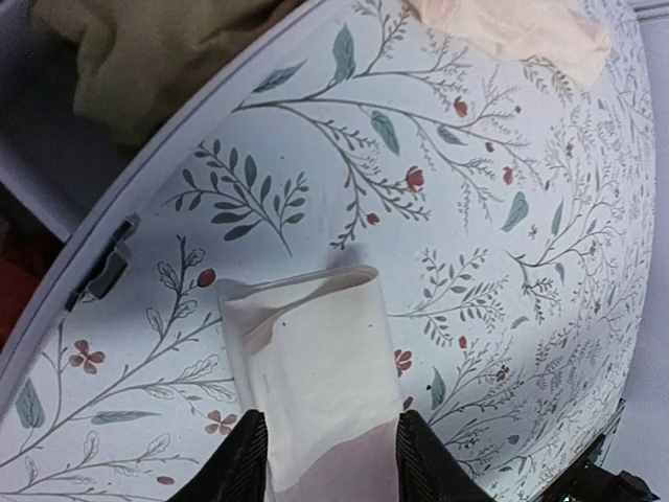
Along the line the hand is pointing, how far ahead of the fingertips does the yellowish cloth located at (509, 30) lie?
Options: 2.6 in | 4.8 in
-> 4.8 in
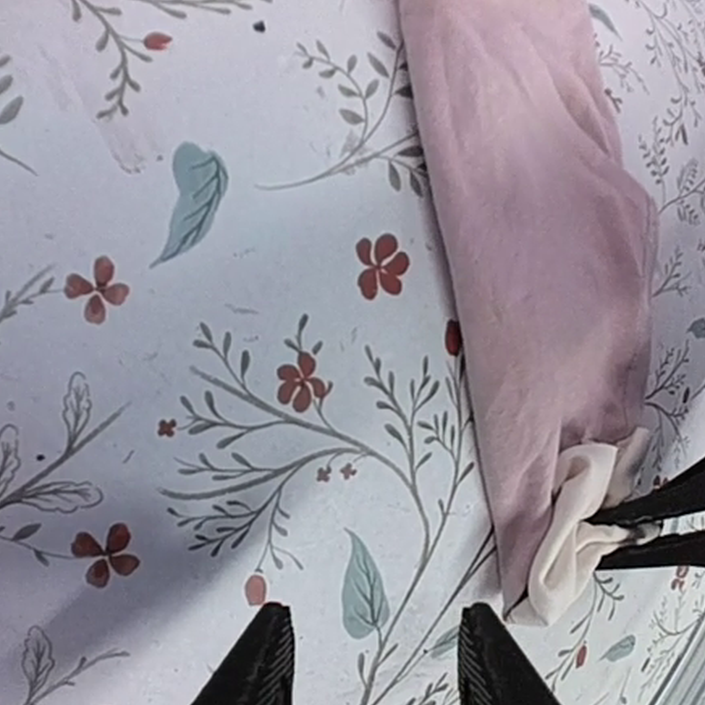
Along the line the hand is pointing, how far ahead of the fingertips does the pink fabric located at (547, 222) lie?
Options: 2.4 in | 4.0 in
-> 4.0 in
